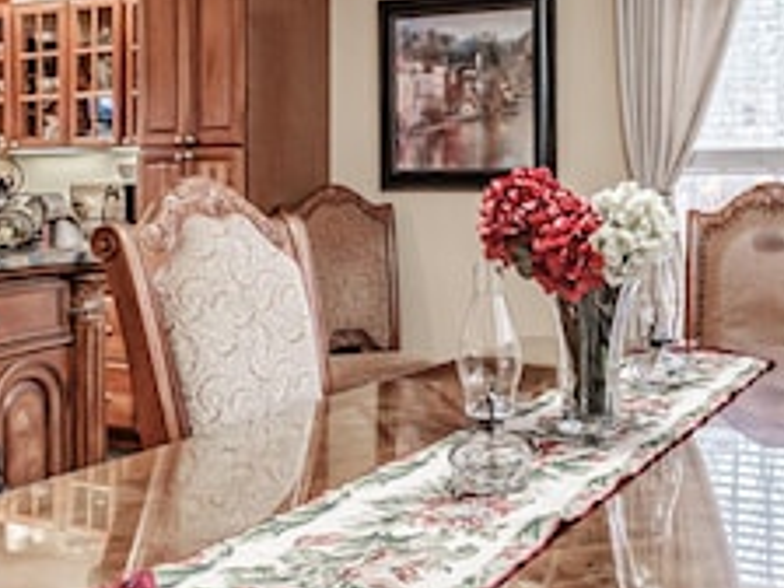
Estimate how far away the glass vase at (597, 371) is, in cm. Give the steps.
Endpoints: (598, 286), (586, 440)
Actual span ≈ 23.3 cm
Span in the image = √((598 - 586)² + (440 - 286)²) = 154 px
Focal length ≈ 1020 px
Depth = focal length · actual span / span in the image = 1020 · 23.3 / 154 = 154.3 cm
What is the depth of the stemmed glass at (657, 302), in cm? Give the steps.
Endpoints: (658, 252), (651, 380)
Actual span ≈ 25.3 cm
Span in the image = √((658 - 651)² + (380 - 252)²) = 128 px
Depth = focal length · actual span / span in the image = 1020 · 25.3 / 128 = 201.6 cm
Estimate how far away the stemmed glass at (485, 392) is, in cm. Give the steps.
Endpoints: (491, 263), (489, 495)
Actual span ≈ 30.1 cm
Span in the image = √((491 - 489)² + (495 - 263)²) = 232 px
Depth = focal length · actual span / span in the image = 1020 · 30.1 / 232 = 132.3 cm
